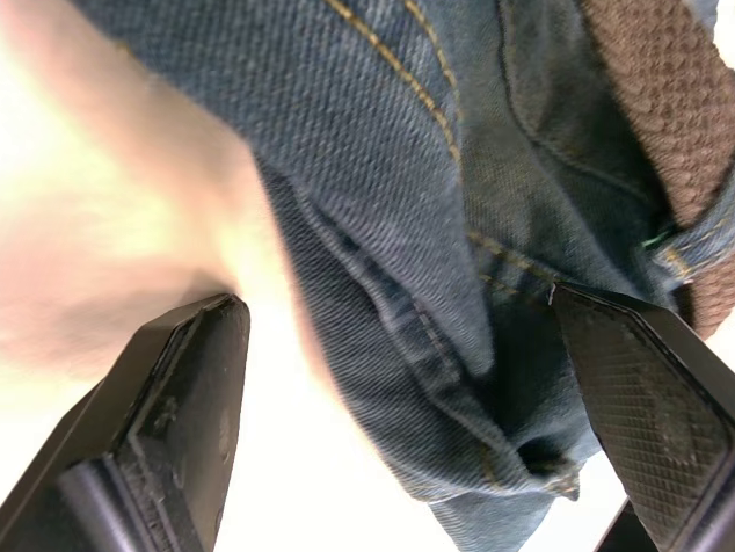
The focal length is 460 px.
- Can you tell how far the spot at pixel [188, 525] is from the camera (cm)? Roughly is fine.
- 6 centimetres
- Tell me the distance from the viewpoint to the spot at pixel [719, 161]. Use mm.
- 96 millimetres
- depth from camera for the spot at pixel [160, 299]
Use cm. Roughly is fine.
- 9 centimetres
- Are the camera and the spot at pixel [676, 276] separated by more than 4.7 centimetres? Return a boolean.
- true
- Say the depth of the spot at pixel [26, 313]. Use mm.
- 79 millimetres
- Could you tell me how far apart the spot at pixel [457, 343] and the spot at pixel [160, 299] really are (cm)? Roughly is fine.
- 6 centimetres
